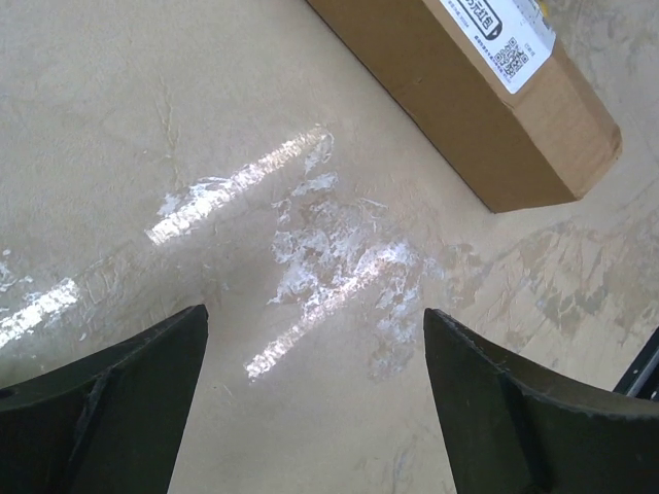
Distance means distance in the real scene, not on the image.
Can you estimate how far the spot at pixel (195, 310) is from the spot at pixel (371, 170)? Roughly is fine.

0.17 meters

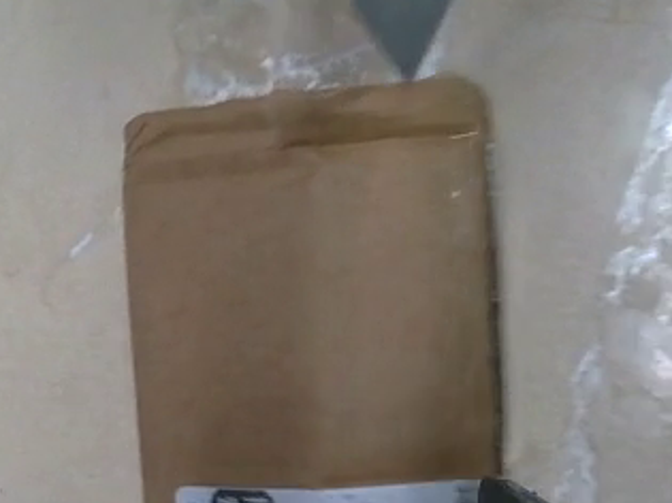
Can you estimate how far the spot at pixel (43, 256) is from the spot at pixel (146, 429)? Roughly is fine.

0.10 meters

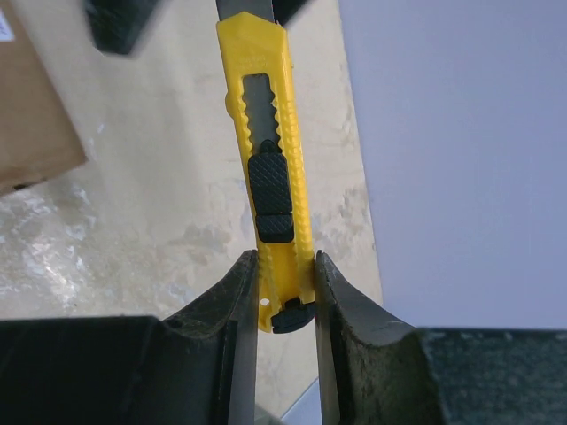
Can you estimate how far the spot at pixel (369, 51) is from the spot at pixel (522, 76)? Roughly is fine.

0.20 meters

